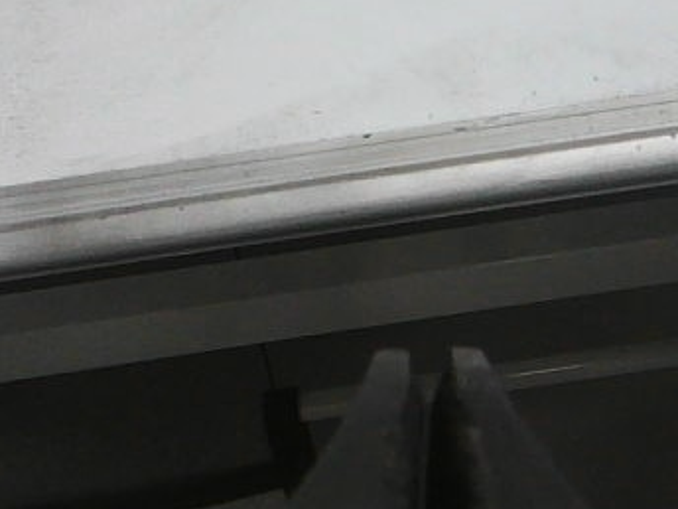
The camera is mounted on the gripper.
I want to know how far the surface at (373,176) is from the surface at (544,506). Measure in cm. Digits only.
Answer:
14.6
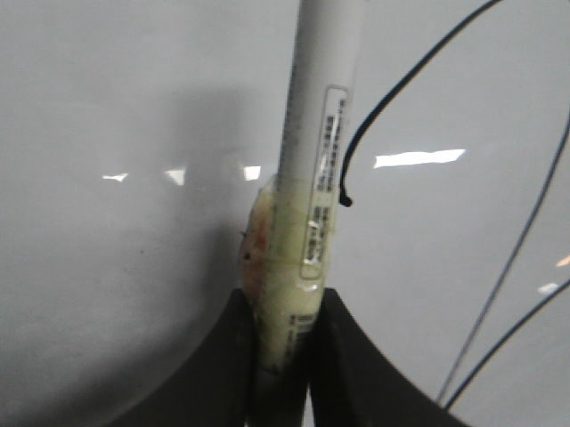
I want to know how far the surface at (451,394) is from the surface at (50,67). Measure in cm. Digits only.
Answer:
20.7
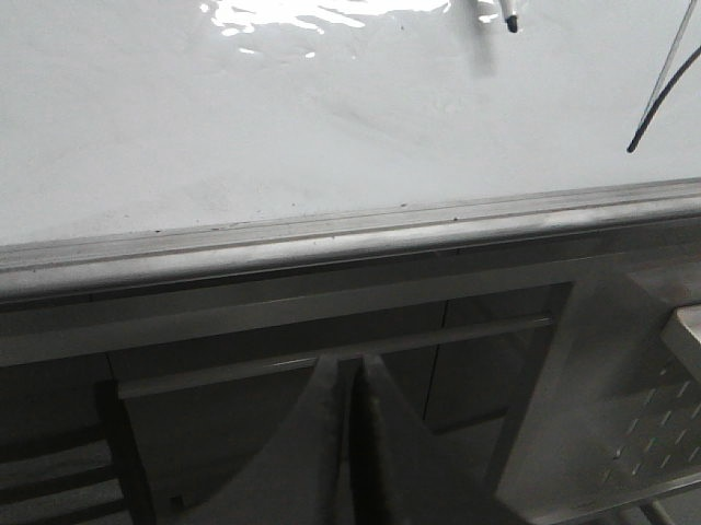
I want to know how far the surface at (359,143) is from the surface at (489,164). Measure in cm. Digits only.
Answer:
6.5
